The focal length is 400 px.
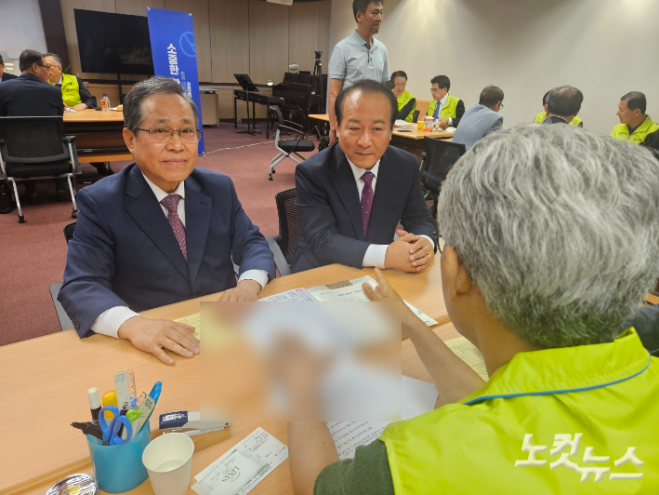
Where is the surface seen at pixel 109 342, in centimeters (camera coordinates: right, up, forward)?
(-61, -26, 112)

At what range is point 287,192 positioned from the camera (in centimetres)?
208

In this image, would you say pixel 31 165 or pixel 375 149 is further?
pixel 31 165

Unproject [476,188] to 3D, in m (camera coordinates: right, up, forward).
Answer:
(0.21, 0.08, 0.58)

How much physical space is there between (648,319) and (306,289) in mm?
1039

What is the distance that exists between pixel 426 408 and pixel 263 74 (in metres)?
11.4

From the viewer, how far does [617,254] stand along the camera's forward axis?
51 centimetres

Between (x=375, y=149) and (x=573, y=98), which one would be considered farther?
(x=573, y=98)

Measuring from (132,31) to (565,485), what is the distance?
34.9 feet

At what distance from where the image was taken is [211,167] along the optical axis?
255 inches

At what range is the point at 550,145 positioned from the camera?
1.82ft

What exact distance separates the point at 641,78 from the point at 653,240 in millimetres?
6611

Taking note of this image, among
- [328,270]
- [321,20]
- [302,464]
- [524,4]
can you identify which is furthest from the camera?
[321,20]

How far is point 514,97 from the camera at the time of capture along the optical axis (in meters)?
7.00

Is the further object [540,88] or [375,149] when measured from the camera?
[540,88]

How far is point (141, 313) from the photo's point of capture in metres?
1.23

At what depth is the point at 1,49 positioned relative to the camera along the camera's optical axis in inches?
296

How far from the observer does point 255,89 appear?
384 inches

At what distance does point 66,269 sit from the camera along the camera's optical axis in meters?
1.28

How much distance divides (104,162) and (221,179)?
197 inches

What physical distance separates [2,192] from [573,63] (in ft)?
25.6

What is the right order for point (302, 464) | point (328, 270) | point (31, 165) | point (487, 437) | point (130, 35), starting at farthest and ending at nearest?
point (130, 35) > point (31, 165) > point (328, 270) > point (302, 464) > point (487, 437)

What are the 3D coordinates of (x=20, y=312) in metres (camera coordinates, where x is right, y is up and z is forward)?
(-2.07, -0.43, 2.72)
